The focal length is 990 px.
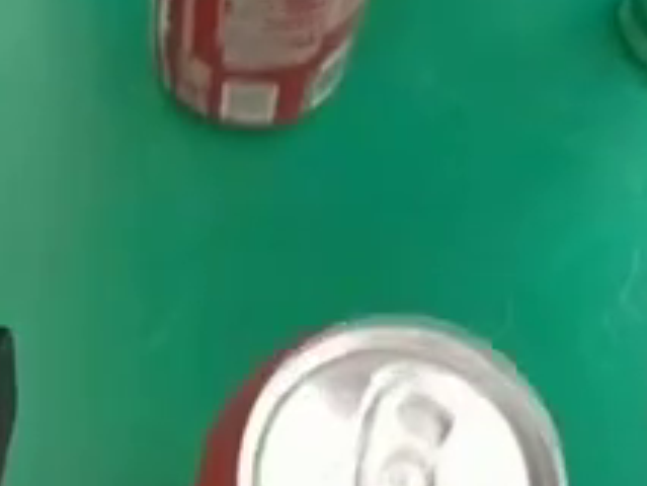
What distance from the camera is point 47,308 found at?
11.42 inches

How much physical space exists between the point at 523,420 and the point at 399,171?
0.17 metres

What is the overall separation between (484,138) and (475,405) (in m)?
0.18

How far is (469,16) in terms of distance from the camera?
1.176ft

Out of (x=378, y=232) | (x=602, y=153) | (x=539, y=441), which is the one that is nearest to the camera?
(x=539, y=441)

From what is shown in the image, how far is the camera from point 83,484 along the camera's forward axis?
272mm

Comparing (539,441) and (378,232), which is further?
(378,232)

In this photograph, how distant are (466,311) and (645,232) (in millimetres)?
71

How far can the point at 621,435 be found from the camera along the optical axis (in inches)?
11.96

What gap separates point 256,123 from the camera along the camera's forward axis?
1.031 feet

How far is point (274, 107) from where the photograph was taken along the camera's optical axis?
12.12 inches

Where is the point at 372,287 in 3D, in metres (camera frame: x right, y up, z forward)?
(0.015, -0.013, 0.310)

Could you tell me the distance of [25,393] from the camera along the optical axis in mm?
279

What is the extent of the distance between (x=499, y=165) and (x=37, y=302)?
15.7 centimetres

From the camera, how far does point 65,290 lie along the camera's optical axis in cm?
29.3

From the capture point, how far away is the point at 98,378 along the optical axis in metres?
0.28

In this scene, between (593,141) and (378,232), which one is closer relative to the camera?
(378,232)

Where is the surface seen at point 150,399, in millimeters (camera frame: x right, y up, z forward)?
(-50, -45, 284)

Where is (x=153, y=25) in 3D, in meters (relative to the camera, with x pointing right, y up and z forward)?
(-0.054, 0.069, 0.308)

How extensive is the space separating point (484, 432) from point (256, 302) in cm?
14.3

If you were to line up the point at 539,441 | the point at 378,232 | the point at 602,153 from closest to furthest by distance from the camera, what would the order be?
the point at 539,441 < the point at 378,232 < the point at 602,153

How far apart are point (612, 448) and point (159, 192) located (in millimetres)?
158
